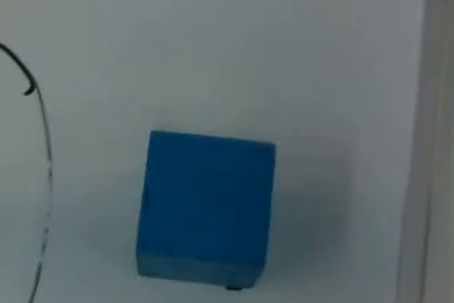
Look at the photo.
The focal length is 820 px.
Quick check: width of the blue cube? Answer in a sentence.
That'd be about 1.9 inches.
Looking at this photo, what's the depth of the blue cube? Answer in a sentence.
It's 12.2 inches away.
